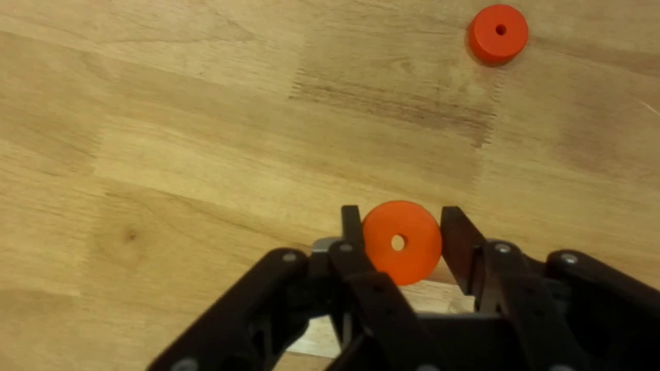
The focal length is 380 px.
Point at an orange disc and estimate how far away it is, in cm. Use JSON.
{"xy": [399, 218], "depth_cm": 16.7}
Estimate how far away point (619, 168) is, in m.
0.251
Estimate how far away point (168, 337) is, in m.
0.234
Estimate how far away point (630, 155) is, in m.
0.252
